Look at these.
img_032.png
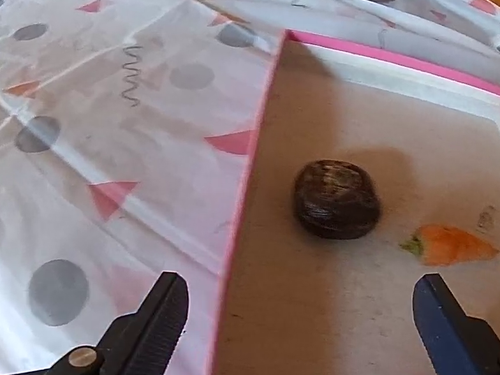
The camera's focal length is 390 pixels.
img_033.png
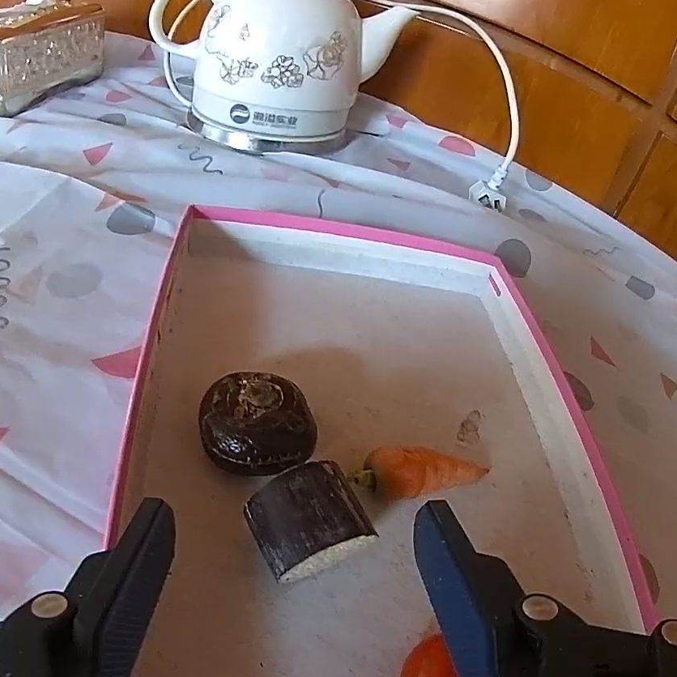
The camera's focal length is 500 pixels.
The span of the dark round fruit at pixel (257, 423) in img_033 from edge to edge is 4.1 cm.
